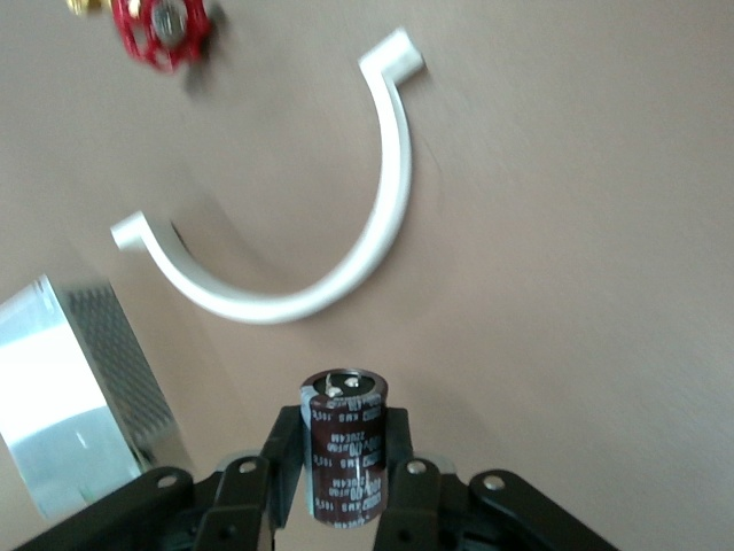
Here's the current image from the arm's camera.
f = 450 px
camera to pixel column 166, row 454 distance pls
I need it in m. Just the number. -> 0.291
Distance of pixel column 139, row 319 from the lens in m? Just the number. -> 0.289
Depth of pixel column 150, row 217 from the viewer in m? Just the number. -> 0.276
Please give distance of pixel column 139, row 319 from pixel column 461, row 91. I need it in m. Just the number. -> 0.240
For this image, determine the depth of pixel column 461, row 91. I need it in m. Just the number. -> 0.214
